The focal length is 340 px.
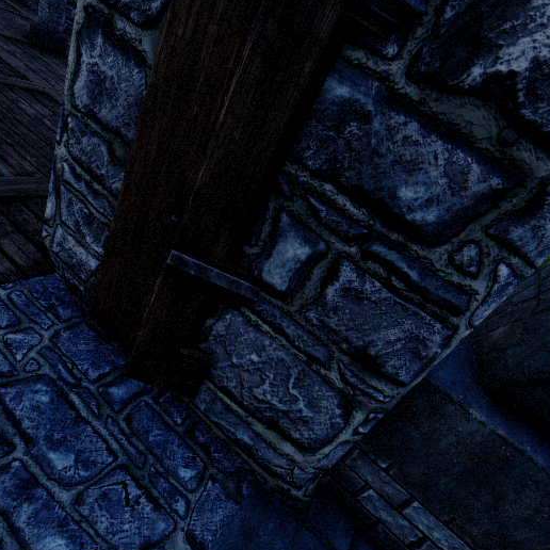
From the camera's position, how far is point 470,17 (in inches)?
40.2

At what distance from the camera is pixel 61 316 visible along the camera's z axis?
2.17m

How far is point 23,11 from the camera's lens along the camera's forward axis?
9968 mm

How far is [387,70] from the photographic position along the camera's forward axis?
3.76 ft

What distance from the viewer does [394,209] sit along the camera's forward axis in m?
1.23

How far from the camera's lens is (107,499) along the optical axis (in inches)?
58.9

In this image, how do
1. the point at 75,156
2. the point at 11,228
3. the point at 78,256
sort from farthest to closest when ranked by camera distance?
the point at 11,228
the point at 78,256
the point at 75,156

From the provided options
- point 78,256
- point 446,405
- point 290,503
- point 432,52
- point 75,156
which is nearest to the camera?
point 432,52

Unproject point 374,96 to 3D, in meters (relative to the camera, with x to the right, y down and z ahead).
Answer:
(0.34, -0.60, 1.18)

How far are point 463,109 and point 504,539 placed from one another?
1.93 meters

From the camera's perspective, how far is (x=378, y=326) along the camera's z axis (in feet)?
4.42

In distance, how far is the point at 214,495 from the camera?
5.67ft

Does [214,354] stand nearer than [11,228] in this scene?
Yes

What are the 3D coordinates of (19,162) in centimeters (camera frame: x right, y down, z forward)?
(-261, -115, 348)

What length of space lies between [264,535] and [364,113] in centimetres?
196

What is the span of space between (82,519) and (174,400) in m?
0.74

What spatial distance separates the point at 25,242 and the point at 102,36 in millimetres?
1696

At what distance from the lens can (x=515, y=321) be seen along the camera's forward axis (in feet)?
6.53

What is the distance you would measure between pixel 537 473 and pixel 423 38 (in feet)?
5.86

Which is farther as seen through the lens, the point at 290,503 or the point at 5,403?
the point at 290,503

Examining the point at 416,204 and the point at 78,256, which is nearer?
the point at 416,204

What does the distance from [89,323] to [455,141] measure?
2.25m

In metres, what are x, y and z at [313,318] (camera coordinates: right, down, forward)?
(0.17, 0.19, 1.48)
